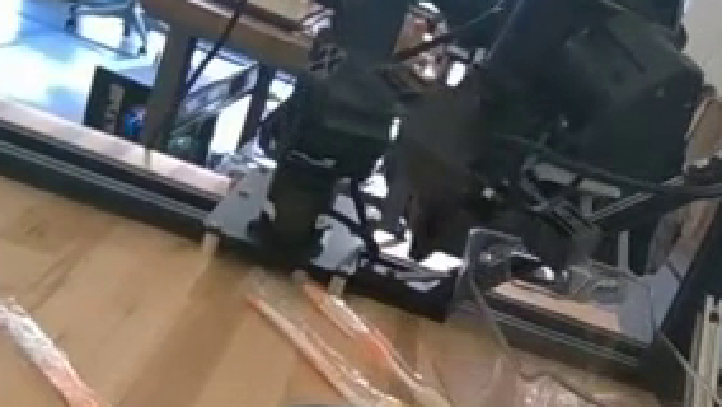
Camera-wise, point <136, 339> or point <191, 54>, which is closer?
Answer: point <136, 339>
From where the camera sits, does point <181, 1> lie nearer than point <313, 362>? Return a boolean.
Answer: False
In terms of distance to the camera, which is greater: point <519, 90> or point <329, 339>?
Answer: point <329, 339>
